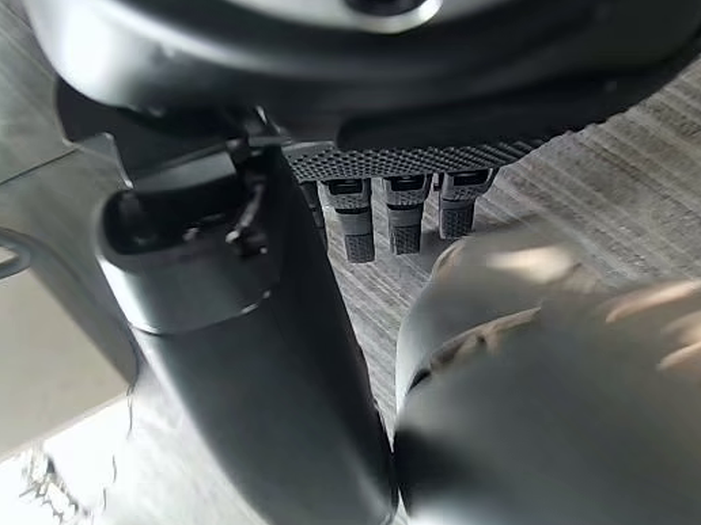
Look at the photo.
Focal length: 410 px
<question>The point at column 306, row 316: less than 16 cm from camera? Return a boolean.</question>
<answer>True</answer>
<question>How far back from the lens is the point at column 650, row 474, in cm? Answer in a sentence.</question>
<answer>The point at column 650, row 474 has a depth from the camera of 9.2 cm.</answer>
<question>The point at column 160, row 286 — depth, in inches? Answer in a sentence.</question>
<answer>The camera is separated from the point at column 160, row 286 by 2.4 in.</answer>
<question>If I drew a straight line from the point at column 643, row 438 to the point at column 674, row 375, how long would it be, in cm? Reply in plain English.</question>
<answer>Straight-line distance, the point at column 643, row 438 to the point at column 674, row 375: 2.5 cm.</answer>
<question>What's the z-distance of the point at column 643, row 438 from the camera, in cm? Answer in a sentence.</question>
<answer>In this image, the depth of the point at column 643, row 438 is roughly 9.9 cm.</answer>
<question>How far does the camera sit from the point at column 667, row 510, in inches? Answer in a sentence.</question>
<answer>The point at column 667, row 510 has a depth from the camera of 3.4 in.</answer>
